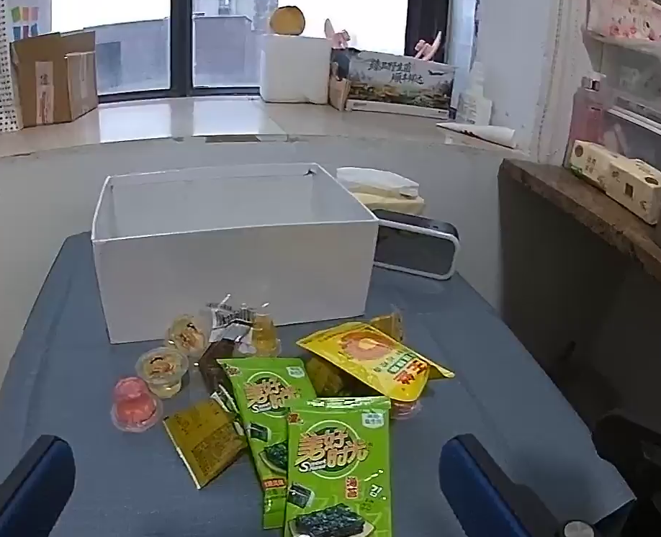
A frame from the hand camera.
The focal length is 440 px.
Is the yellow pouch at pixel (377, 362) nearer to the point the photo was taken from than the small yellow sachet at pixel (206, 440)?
No.
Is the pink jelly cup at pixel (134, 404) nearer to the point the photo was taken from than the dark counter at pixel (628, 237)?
Yes.
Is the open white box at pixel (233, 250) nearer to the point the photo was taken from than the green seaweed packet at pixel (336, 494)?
No.
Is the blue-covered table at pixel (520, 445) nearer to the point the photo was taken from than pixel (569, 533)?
No.
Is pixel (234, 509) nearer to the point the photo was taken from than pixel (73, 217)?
Yes.
